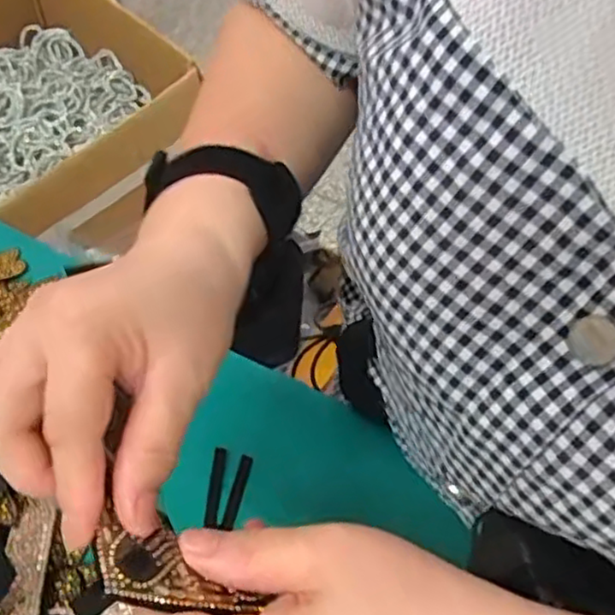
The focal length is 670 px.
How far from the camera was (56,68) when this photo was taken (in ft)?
3.201

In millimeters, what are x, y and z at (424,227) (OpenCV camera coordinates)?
(36, -26, 226)

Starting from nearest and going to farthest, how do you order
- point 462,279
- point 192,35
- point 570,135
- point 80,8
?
point 570,135 < point 462,279 < point 80,8 < point 192,35

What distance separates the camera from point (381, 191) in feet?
0.775

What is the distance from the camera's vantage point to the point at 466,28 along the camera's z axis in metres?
0.203

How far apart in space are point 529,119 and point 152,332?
0.133m

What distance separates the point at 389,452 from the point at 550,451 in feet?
0.931

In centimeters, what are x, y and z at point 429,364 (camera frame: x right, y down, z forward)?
(4.1, 2.0, 24.2)

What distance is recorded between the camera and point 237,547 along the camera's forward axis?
229 mm

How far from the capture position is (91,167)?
2.530 ft

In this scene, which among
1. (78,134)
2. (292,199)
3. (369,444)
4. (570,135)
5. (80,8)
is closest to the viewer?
(570,135)

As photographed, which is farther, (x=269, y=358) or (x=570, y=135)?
(x=269, y=358)

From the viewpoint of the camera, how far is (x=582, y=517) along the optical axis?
0.715ft

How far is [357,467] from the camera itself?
19.28 inches

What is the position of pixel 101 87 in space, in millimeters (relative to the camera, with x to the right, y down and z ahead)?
(-301, -319, 951)

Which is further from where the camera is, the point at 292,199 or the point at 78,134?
the point at 78,134

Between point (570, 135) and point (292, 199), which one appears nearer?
point (570, 135)

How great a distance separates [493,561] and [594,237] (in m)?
0.130

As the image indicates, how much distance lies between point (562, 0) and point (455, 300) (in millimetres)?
89

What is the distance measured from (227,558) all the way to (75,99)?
2.847 ft

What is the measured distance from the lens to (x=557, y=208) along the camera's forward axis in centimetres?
20.7

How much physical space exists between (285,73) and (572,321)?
0.698ft

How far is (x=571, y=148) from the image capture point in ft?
0.657
